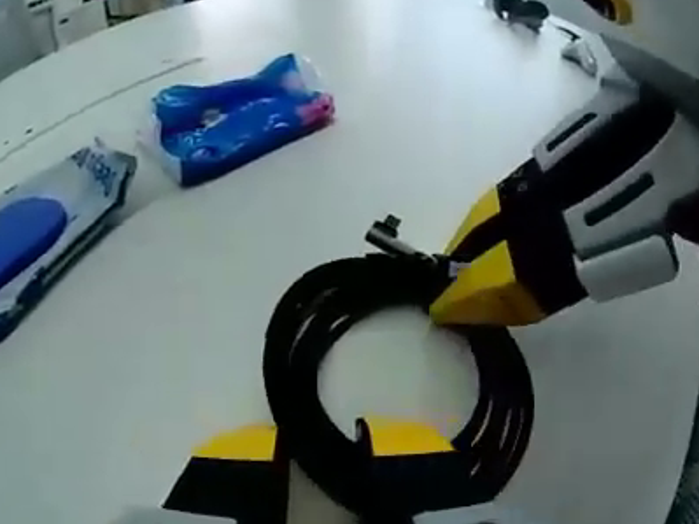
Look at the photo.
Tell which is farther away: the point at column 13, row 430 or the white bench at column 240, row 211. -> The white bench at column 240, row 211 is further away.
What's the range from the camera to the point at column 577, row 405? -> Somewhere near 13.6 cm.
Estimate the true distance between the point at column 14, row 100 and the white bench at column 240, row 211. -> Looks like 55.1 cm.
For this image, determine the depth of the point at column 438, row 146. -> It's about 26.2 cm away.
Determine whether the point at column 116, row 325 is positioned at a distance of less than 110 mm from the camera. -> No.
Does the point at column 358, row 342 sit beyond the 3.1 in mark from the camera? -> Yes.
